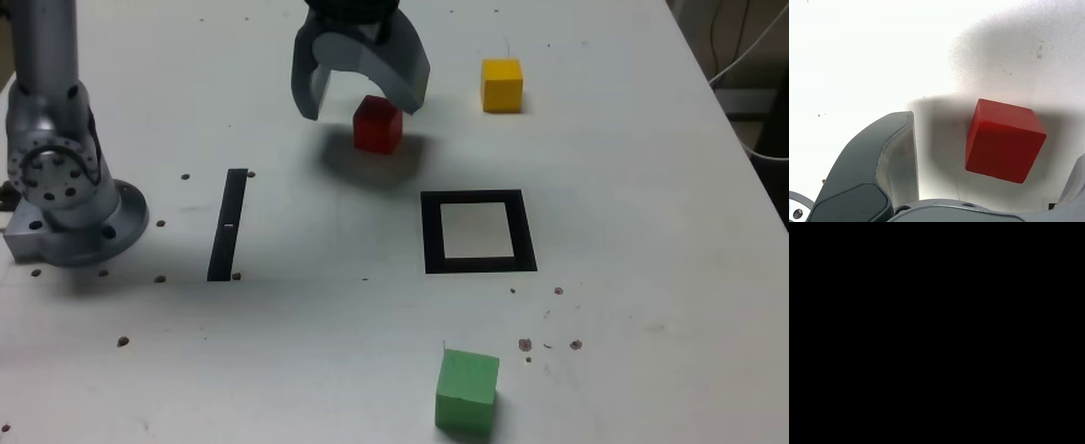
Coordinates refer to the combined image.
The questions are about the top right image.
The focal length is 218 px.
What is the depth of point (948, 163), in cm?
19.9
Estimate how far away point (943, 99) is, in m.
0.171
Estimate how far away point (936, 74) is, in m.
0.163
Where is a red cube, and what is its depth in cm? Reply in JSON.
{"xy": [1003, 141], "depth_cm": 13.5}
